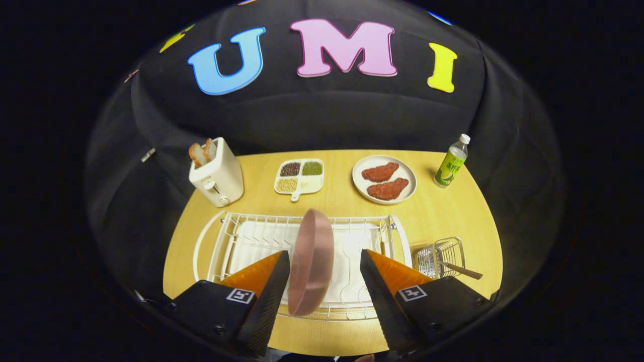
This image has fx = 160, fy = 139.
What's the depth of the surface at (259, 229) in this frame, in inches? Depth: 15.1 inches.
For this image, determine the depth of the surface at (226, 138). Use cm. 57.2 centimeters.
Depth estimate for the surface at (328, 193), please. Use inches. The depth is 18.2 inches.
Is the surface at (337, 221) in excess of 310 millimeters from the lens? yes
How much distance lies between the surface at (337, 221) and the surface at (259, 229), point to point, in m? approx 0.199 meters
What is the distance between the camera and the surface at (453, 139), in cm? The camera is 59.1 centimeters from the surface at (453, 139).
